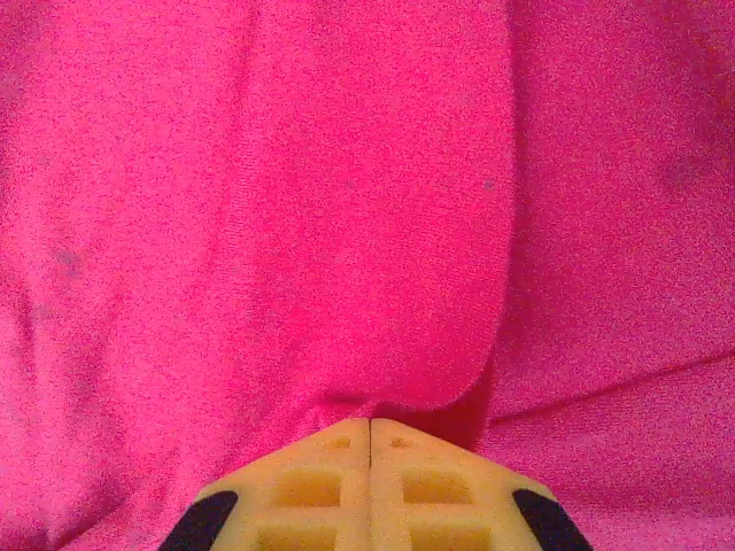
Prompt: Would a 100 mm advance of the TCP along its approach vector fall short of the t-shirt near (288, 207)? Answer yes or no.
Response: No

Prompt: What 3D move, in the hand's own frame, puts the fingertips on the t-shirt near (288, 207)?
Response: 21 mm left, then 38 mm up, then 41 mm forward

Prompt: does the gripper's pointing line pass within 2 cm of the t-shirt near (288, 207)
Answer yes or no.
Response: No

